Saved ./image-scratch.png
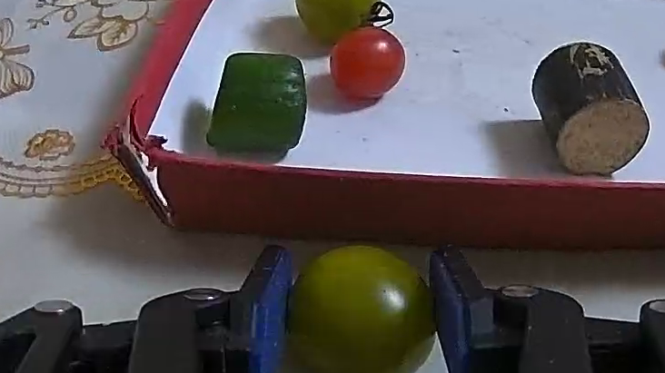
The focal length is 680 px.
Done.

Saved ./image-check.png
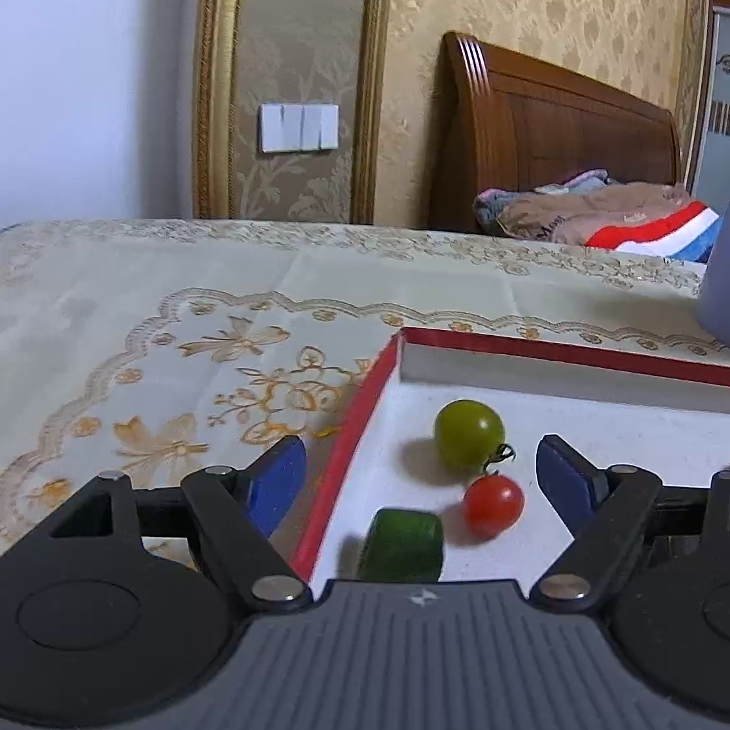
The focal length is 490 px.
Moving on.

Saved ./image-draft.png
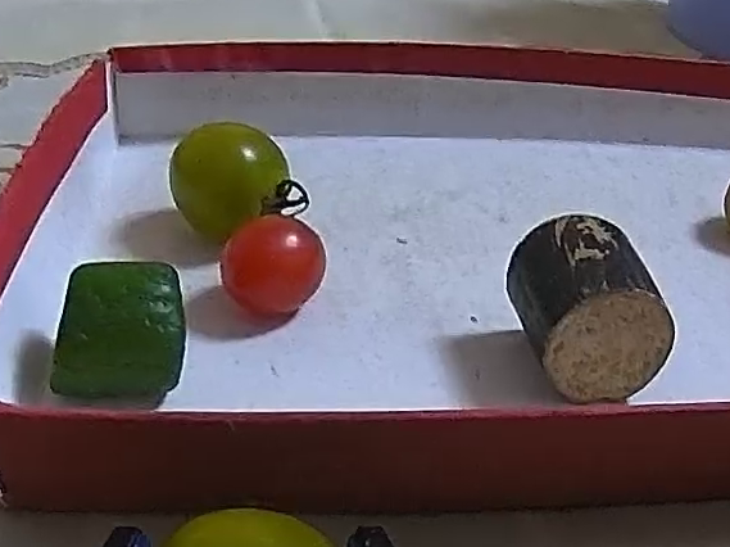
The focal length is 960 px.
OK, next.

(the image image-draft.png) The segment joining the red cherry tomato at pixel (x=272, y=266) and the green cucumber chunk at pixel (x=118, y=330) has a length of 4.7 cm.
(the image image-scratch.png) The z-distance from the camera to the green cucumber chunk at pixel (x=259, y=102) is 20.7 cm.
